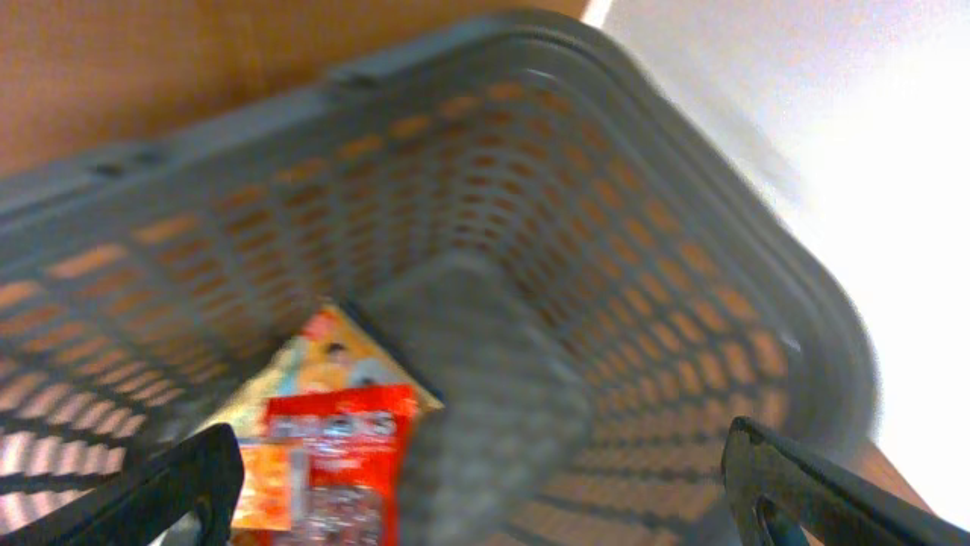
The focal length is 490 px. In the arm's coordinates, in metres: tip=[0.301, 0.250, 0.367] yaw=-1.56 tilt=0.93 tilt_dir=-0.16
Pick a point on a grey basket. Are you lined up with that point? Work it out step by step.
Grey basket: at (713, 317)
Going straight down, the gripper lands at: (390, 494)
Gap right in the picture: about 0.184 m
Gap up in the picture: about 0.100 m
Picture right, in the arm's axes = (cos(yaw), sin(yaw)) = (cos(-1.56), sin(-1.56)) = (0.011, -1.000)
Picture up, in the arm's axes = (-sin(yaw), cos(yaw)) = (1.000, 0.011)
Move = gap right * picture right + gap up * picture up = 0.184 * (0.011, -1.000) + 0.100 * (1.000, 0.011) = (0.102, -0.183) m
New position = tip + move = (0.301, 0.250) + (0.102, -0.183) = (0.403, 0.067) m
Distance to move = sqrt(0.102^2 + (-0.183)^2) = 0.210 m
Lined up (within 0.02 m)? 0.210 >= 0.02, so no
